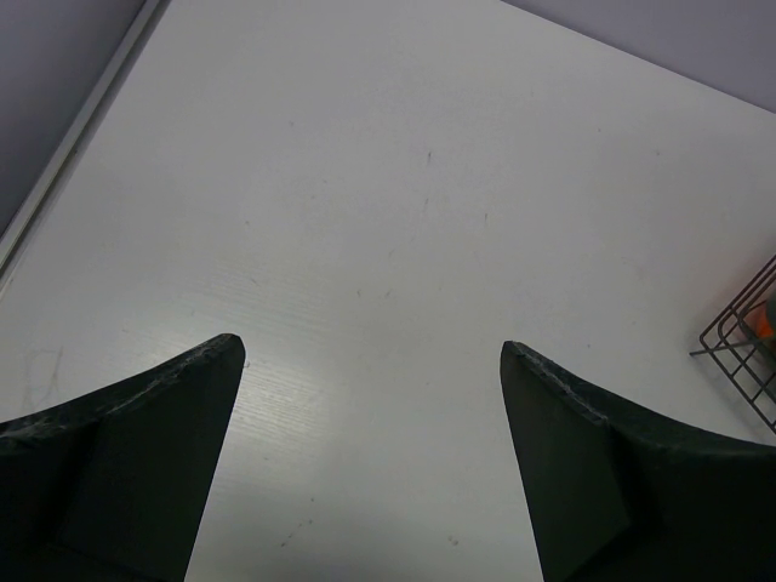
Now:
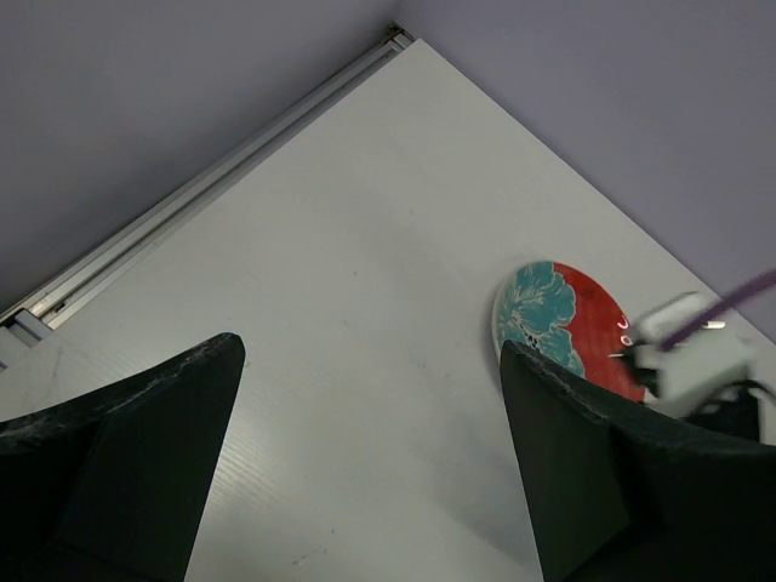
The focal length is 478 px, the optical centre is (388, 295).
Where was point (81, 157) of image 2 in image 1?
out of view
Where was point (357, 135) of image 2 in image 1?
[196, 54]
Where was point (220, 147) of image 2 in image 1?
[39, 136]
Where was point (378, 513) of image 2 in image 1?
[357, 467]
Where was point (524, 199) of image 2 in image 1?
[425, 52]
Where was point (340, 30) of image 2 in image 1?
out of view
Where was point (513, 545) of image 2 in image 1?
[511, 441]
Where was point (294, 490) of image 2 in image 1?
[258, 480]
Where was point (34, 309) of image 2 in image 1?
out of view
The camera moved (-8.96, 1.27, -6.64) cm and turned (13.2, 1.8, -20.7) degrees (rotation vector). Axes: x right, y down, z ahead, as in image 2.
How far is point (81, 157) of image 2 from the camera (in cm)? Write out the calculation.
Match in image 1: out of view, so can't triangulate
Estimated depth: about 34.9 cm
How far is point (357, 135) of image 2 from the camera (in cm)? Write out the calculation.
Match in image 1: (196, 54)
Lens distortion: small
Without the rotation = (196, 54) rotated by (-13.2, -1.8, 20.7) degrees = (269, 128)
Parallax in x = 269 - 357 = -88 px
Pixels from centre = 269 - 388 = -119 px
Depth = (focal length * move right - pixels from centre * move ahead) / parallax = (478 * (-8.96) - (-119) * (-6.64)) / (-88) = (-4282.88 - 790.16) / (-88) = -5073.04 / (-88) = 57.6 cm
